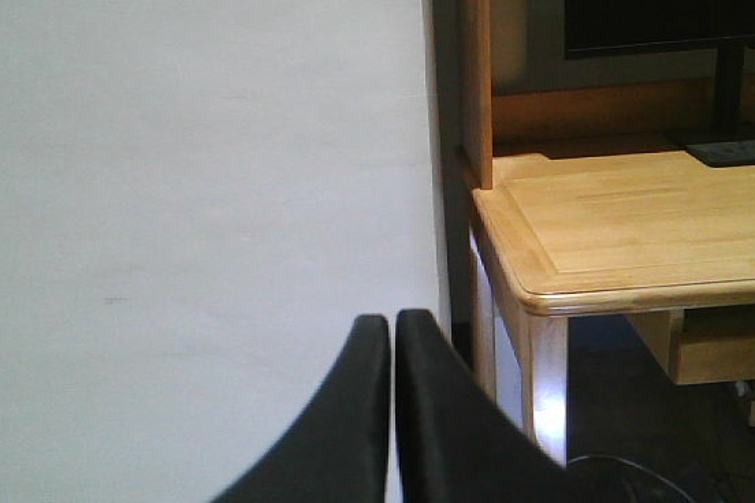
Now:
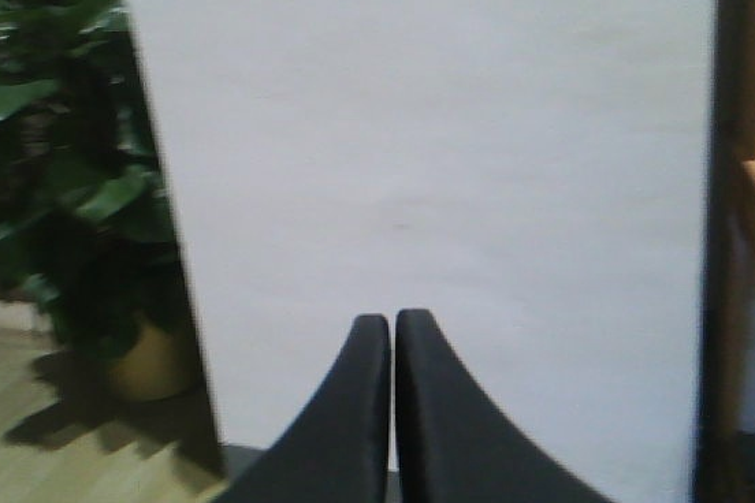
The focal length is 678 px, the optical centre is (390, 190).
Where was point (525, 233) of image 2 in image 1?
[258, 288]
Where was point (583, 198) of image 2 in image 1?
[316, 244]
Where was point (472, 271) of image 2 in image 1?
[203, 339]
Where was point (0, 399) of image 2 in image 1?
out of view
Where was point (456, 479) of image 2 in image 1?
on the gripper
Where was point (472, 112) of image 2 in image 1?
[179, 156]
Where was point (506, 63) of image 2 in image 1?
[211, 98]
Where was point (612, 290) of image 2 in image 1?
hidden
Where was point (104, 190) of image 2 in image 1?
out of view
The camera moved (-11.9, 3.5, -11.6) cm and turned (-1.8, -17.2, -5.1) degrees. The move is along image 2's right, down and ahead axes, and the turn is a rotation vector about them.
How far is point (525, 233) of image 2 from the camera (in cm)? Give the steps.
Match in image 1: (258, 288)
Lens distortion: small
With the camera's turn undone = (258, 288) rotated by (1.8, 17.2, 5.1) degrees = (456, 262)
Disparity in x = 456 - 525 = -69 px
Pixels from centre = 456 - 390 = 66 px
Depth = (focal length * move right - pixels from centre * move ahead) / disparity = (678 * (-11.9) - 66 * (-11.6)) / (-69) = (-8068.2 - (-765.6)) / (-69) = -7302.6 / (-69) = 105.8 cm
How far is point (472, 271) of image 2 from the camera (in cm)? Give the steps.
Match in image 1: (203, 339)
Lens distortion: small
With the camera's turn undone = (203, 339) rotated by (1.8, 17.2, 5.1) degrees = (400, 304)
Disparity in x = 400 - 472 = -72 px
Pixels from centre = 400 - 390 = 10 px
Depth = (focal length * move right - pixels from centre * move ahead) / disparity = (678 * (-11.9) - 10 * (-11.6)) / (-72) = (-8068.2 - (-116)) / (-72) = -7952.2 / (-72) = 110.4 cm
